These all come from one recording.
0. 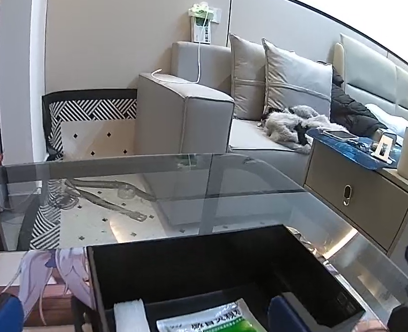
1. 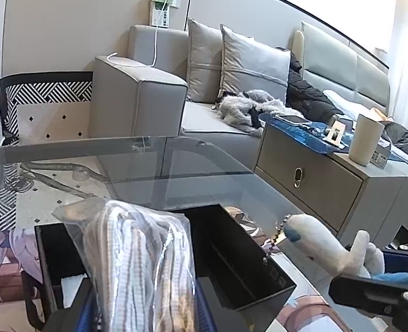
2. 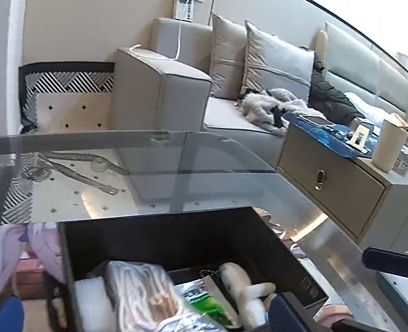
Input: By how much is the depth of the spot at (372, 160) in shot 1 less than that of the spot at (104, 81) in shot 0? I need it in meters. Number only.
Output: 0.70
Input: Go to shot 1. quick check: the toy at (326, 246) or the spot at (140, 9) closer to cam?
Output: toy at (326, 246)
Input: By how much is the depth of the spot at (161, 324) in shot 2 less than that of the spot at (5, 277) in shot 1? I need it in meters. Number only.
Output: 0.06
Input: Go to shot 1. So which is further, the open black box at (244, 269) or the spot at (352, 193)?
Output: spot at (352, 193)
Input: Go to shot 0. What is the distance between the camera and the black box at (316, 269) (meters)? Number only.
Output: 0.22
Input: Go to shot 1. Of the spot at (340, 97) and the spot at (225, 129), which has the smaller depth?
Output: spot at (225, 129)
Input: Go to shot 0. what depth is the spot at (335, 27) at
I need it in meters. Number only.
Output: 1.96
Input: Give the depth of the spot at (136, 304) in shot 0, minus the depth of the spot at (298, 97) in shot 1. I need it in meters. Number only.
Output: -1.57
